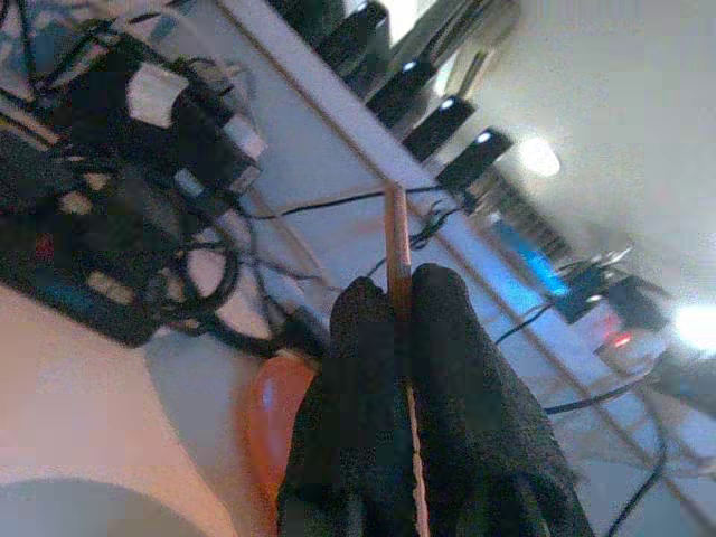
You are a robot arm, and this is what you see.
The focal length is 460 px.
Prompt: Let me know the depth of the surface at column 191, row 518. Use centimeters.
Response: About 21.4 cm from the camera.

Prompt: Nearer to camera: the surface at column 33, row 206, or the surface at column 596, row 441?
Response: The surface at column 33, row 206 is closer.

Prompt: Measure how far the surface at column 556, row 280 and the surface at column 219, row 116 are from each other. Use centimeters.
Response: The distance is about 38.5 cm.

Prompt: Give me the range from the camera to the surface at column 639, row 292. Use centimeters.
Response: Looks like 58.1 cm.

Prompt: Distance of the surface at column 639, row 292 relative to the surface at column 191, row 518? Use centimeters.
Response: Roughly 58.3 cm in a straight line.

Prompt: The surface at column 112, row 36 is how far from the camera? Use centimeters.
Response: Maybe 41.4 cm.

